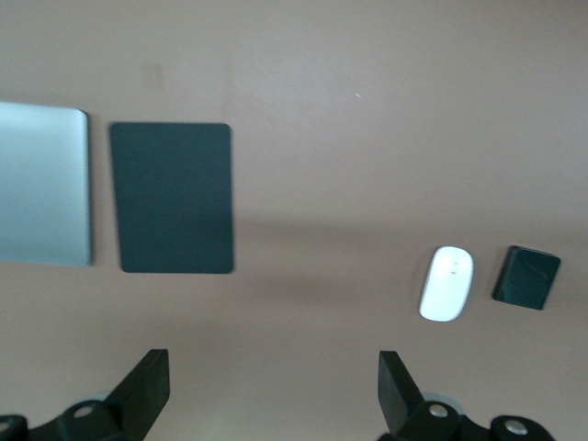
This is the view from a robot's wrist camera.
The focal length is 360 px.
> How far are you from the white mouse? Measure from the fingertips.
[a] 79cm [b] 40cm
[b]
